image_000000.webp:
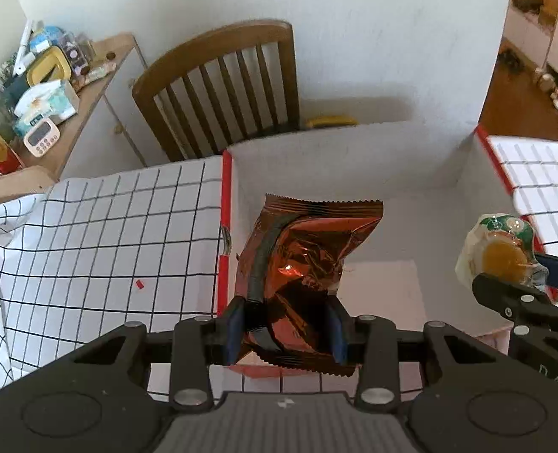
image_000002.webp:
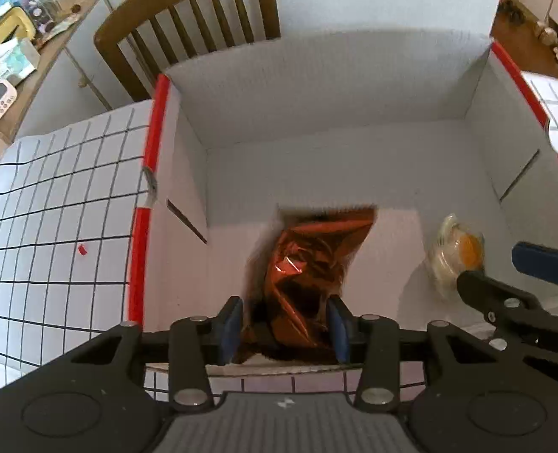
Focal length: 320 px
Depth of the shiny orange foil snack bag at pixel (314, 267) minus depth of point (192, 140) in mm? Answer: -125
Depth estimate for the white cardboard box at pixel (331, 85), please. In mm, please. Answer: 245
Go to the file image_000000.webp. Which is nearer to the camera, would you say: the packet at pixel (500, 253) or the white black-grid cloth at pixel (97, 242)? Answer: packet
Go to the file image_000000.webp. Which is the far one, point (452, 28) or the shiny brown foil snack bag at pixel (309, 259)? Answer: point (452, 28)
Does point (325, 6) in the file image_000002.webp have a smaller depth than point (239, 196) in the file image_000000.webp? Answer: Nope
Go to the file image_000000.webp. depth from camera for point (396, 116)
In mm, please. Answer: 1168
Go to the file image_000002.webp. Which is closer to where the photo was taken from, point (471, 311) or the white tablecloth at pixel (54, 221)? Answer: point (471, 311)
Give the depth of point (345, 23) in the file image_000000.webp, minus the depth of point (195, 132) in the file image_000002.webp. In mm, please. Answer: 560
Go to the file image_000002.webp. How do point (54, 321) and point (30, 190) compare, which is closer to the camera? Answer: point (54, 321)
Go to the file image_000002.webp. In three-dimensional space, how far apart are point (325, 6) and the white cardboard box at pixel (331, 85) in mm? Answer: 811
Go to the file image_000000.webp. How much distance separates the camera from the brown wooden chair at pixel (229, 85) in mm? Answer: 826
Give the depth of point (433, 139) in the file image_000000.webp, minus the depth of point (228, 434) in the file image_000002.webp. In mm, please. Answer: 259
